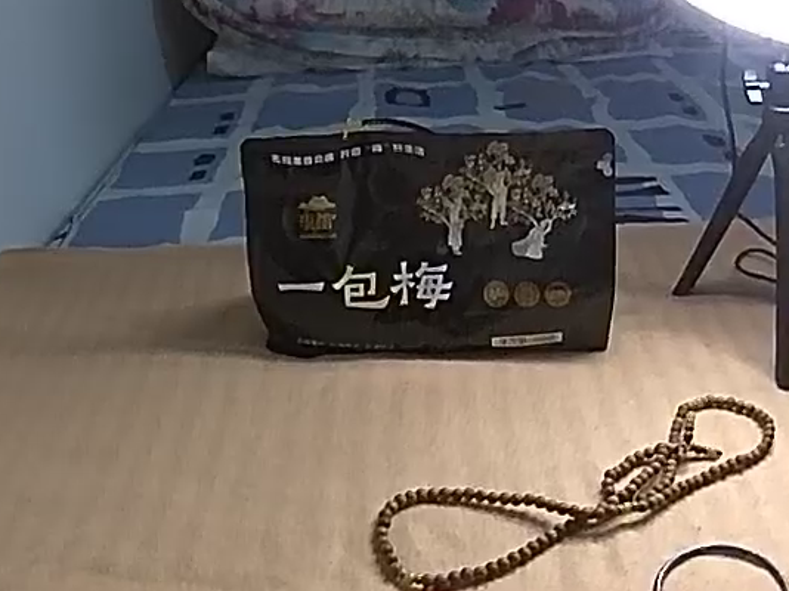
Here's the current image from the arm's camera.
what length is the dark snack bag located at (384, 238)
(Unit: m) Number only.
0.233
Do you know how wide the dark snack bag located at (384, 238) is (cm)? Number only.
14.3
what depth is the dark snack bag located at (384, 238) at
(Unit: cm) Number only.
57.6
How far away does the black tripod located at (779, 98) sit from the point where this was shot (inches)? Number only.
20.4
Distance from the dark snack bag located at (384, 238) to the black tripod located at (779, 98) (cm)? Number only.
27.1
